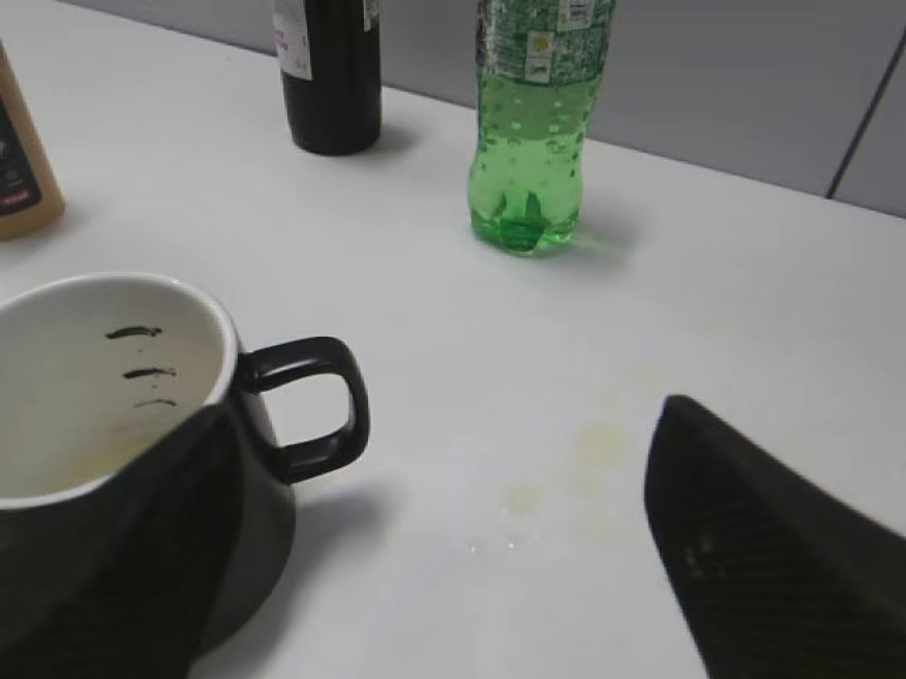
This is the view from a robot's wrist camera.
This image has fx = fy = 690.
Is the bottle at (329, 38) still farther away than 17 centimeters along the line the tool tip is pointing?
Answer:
yes
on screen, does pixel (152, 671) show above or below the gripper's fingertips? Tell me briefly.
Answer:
Pixel (152, 671) appears below the gripper's fingertips in the picture.
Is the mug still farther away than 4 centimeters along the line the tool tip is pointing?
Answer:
yes
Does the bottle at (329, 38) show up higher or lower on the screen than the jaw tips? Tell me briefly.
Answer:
In the picture, the bottle at (329, 38) appears higher than the jaw tips.
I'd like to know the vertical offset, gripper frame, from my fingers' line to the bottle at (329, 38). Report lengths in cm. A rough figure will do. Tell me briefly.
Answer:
Should be 5 centimeters up.
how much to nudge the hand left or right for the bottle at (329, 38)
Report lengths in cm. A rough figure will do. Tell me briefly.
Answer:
Maybe 6 centimeters left.
